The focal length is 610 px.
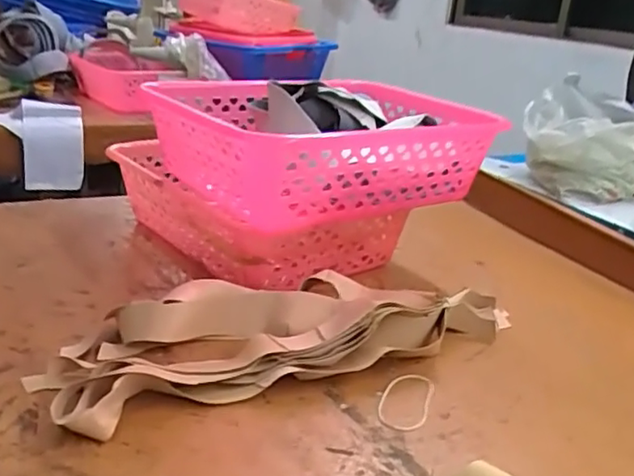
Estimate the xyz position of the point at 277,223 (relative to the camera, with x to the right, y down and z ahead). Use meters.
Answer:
(-0.043, -0.017, 0.674)

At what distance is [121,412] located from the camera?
550mm

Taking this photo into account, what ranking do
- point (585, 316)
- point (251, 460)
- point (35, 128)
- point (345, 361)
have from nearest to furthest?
1. point (251, 460)
2. point (345, 361)
3. point (585, 316)
4. point (35, 128)

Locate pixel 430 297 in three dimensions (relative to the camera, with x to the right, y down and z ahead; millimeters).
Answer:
(128, 67, 686)

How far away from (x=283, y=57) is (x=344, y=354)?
1244 mm

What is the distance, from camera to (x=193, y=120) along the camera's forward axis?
2.198 feet

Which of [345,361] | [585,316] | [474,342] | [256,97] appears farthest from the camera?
[256,97]

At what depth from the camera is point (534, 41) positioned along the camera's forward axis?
8.295 ft

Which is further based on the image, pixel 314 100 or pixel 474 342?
pixel 314 100

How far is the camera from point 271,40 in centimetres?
178.2

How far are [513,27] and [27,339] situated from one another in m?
2.38

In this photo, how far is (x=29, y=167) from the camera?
141.9cm

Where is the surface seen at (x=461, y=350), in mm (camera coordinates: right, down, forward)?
(167, 130, 705)

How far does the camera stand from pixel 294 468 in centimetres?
51.2

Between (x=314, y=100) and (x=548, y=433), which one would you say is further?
(x=314, y=100)

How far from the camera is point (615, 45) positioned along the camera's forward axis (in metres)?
2.35

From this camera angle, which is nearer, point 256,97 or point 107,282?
point 107,282

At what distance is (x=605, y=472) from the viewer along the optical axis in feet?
1.73

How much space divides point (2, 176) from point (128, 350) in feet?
3.23

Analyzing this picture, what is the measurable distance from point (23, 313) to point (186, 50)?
971 mm

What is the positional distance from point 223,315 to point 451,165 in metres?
0.34

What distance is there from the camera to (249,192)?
2.220 ft

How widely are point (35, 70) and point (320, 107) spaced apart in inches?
41.33
